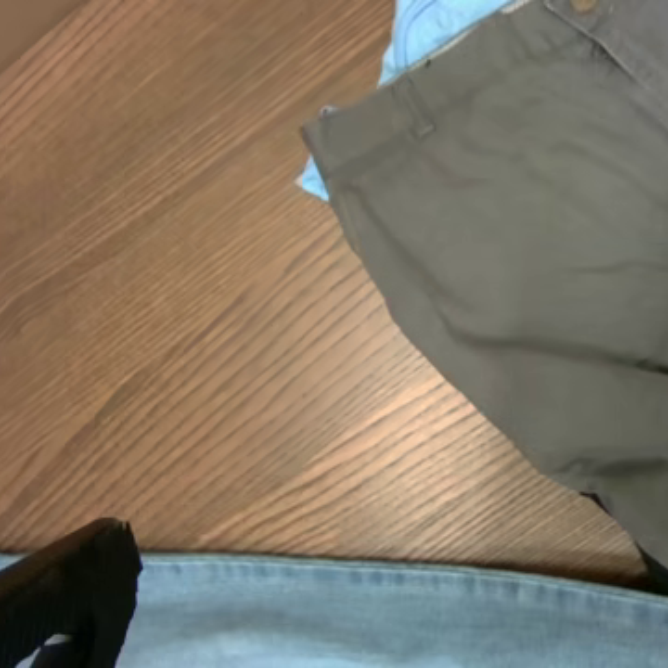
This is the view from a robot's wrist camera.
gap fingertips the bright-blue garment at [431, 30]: 35.9 centimeters
